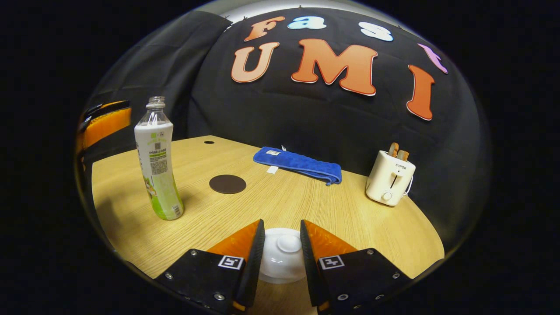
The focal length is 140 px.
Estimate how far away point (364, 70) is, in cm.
34.8
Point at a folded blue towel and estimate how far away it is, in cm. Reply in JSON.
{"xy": [299, 164], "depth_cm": 47.5}
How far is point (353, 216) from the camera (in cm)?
25.6
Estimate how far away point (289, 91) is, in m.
0.505
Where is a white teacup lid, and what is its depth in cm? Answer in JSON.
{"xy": [283, 253], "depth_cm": 9.6}
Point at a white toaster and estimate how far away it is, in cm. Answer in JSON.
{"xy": [390, 177], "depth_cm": 28.3}
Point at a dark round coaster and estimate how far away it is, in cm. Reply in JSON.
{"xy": [227, 184], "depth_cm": 31.3}
